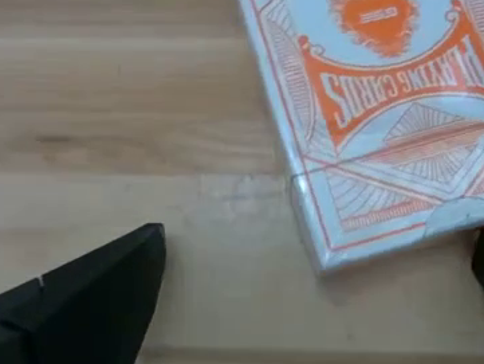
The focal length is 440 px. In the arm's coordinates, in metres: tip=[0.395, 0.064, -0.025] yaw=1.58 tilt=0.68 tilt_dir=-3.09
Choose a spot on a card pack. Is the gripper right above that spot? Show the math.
Card pack: at (410, 86)
Where the gripper would land: (324, 244)
Offset right in the image ≈ 0.018 m
Offset up in the image ≈ 0.030 m
Image right, in the arm's axes = (cos(yaw), sin(yaw)) = (cos(1.58), sin(1.58)) = (-0.009, 1.000)
Image up, in the arm's axes = (-sin(yaw), cos(yaw)) = (-1.000, -0.009)
Move = offset right × image right + offset up × image up = 0.018 × (-0.009, 1.000) + 0.030 × (-1.000, -0.009) = (-0.030, 0.018) m
Goal = tip + move = (0.395, 0.064) + (-0.030, 0.018) = (0.365, 0.082) m
Distance to move = √((-0.030)² + 0.018²) = 0.035 m
Lined up (within 0.02 m)? 0.035 ≥ 0.02, so no
